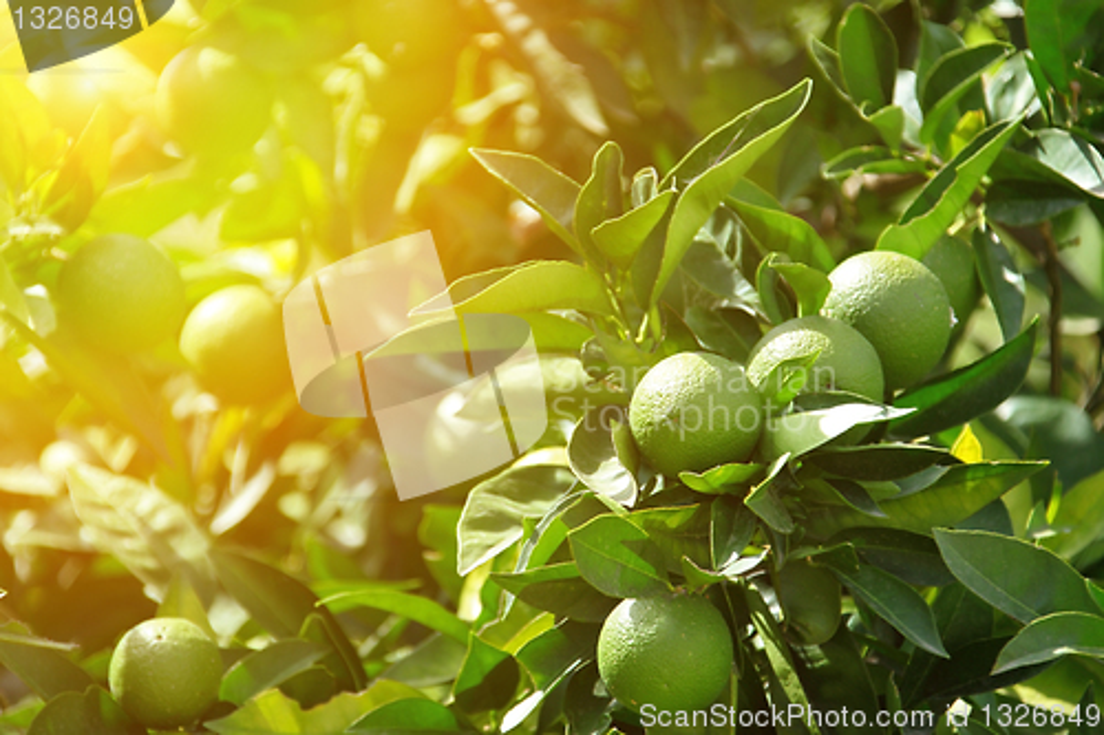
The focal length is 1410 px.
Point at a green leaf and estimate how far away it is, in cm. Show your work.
Position in the image: (932, 499)
Edge pixels: (809, 533), (1045, 464)
Size in pixels = √((1045 - 809)² + (533 - 464)²) = 246 px
Actual size ≈ 10.2 cm
Distance = focal length × actual size / size in pixels = 1410 × 10.2 / 246 = 58.5 cm
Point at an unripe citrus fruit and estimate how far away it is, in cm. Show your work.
Position in the image: (893, 312)
Edge pixels: (853, 257), (935, 365)
Size in pixels = √((935 - 853)² + (365 - 257)²) = 136 px
Actual size ≈ 5.9 cm
Distance = focal length × actual size / size in pixels = 1410 × 5.9 / 136 = 61.2 cm
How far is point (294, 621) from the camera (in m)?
0.739
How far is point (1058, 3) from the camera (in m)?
0.692
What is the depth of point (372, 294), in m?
0.782
